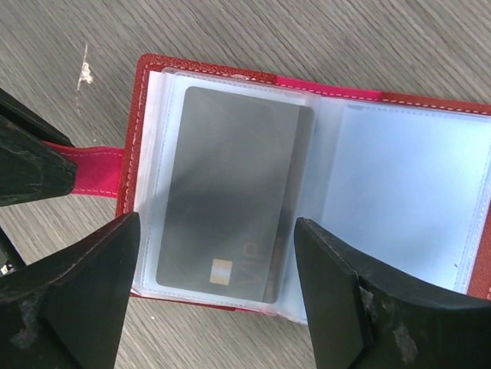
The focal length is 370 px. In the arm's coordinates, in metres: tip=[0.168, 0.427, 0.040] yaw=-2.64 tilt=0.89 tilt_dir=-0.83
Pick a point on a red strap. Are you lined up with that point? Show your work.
Red strap: pixel (98, 160)
Going straight down, the gripper lands at: (215, 223)
Error right in the picture ≈ -0.042 m
Error up in the picture ≈ 0.025 m
Picture right, in the arm's axes = (cos(yaw), sin(yaw)) = (cos(-2.64), sin(-2.64)) = (-0.877, -0.481)
Picture up, in the arm's axes = (-sin(yaw), cos(yaw)) = (0.481, -0.877)
Move = error right · picture right + error up · picture up = -0.042 · (-0.877, -0.481) + 0.025 · (0.481, -0.877) = (0.049, -0.002) m
Target = tip + move = (0.168, 0.427) + (0.049, -0.002) = (0.217, 0.425) m
Length of the move = √(0.049² + (-0.002)²) = 0.049 m
Lined up (within 0.02 m)? 0.049 ≥ 0.02, so no
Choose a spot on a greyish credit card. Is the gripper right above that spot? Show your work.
Greyish credit card: pixel (244, 133)
Going straight down, the gripper lands at: (215, 223)
Error right in the picture ≈ 0.012 m
Error up in the picture ≈ 0.036 m
Picture right, in the arm's axes = (cos(yaw), sin(yaw)) = (cos(-2.64), sin(-2.64)) = (-0.877, -0.481)
Picture up, in the arm's axes = (-sin(yaw), cos(yaw)) = (0.481, -0.877)
Move = error right · picture right + error up · picture up = 0.012 · (-0.877, -0.481) + 0.036 · (0.481, -0.877) = (0.007, -0.037) m
Target = tip + move = (0.168, 0.427) + (0.007, -0.037) = (0.175, 0.390) m
Length of the move = √(0.007² + (-0.037)²) = 0.038 m
Lined up (within 0.02 m)? 0.038 ≥ 0.02, so no
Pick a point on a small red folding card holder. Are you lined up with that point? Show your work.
Small red folding card holder: pixel (260, 148)
Going straight down, the gripper lands at: (215, 223)
Error right in the picture ≈ 0.018 m
Error up in the picture ≈ 0.030 m
Picture right, in the arm's axes = (cos(yaw), sin(yaw)) = (cos(-2.64), sin(-2.64)) = (-0.877, -0.481)
Picture up, in the arm's axes = (-sin(yaw), cos(yaw)) = (0.481, -0.877)
Move = error right · picture right + error up · picture up = 0.018 · (-0.877, -0.481) + 0.030 · (0.481, -0.877) = (-0.001, -0.035) m
Target = tip + move = (0.168, 0.427) + (-0.001, -0.035) = (0.167, 0.392) m
Length of the move = √((-0.001)² + (-0.035)²) = 0.035 m
Lined up (within 0.02 m)? 0.035 ≥ 0.02, so no
